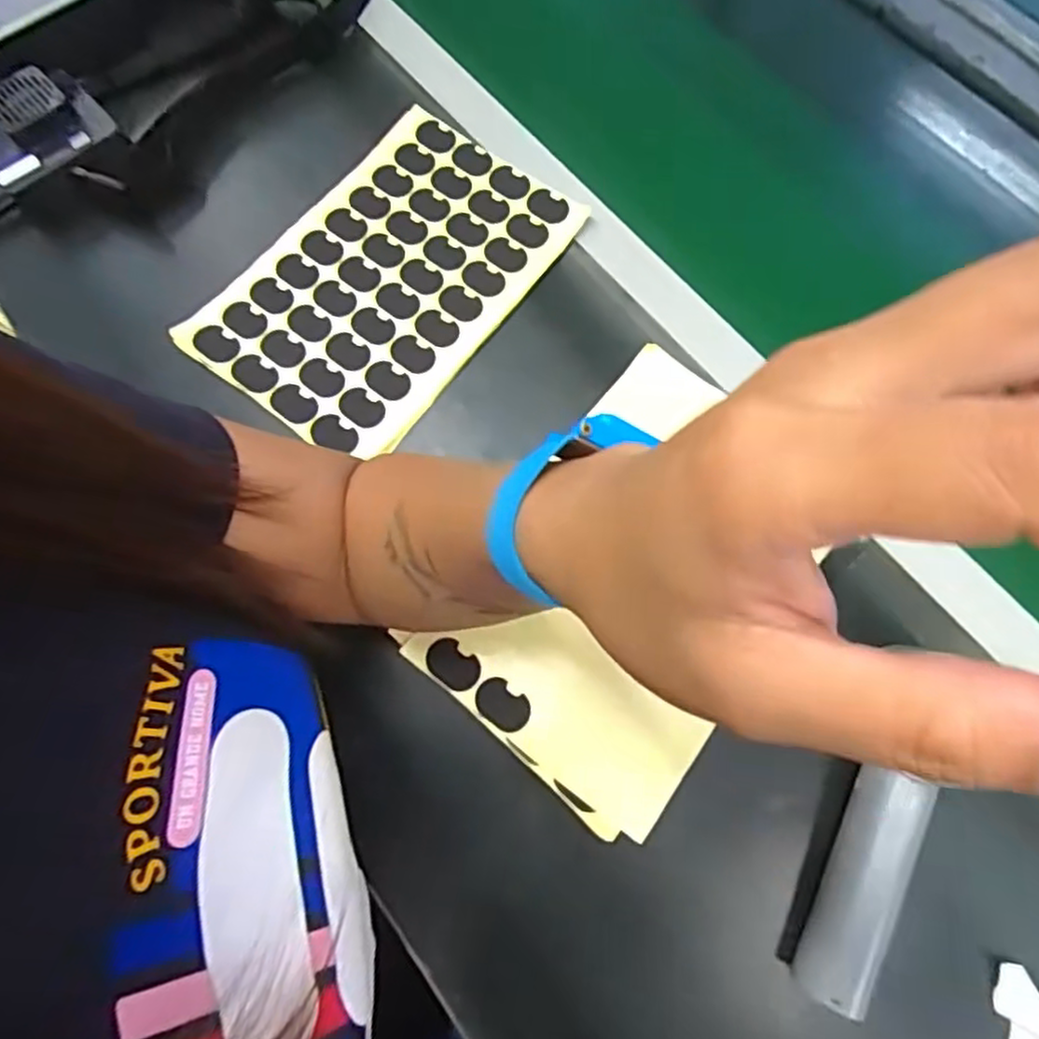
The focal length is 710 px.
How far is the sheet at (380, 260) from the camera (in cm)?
45.0
